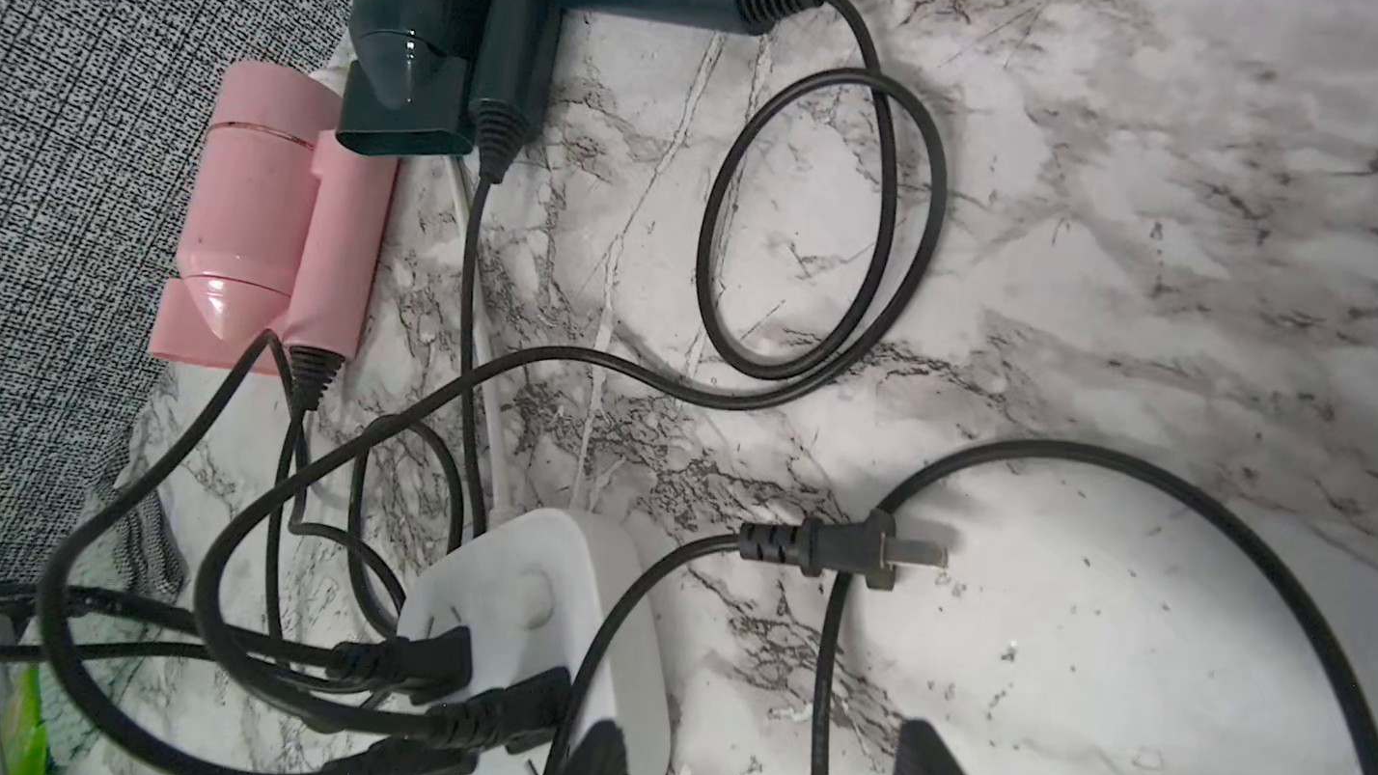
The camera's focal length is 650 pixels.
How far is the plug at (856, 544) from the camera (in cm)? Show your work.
Real size ≈ 5.8 cm
Opposite edges: (748, 523), (945, 562)
Apparent size = √((945 − 748)² + (562 − 523)²) = 201 px
Depth = focal length × real size / apparent size = 650 × 5.8 / 201 = 18.8 cm
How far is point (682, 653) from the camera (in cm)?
21.9
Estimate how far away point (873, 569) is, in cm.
18.0
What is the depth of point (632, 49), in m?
0.308
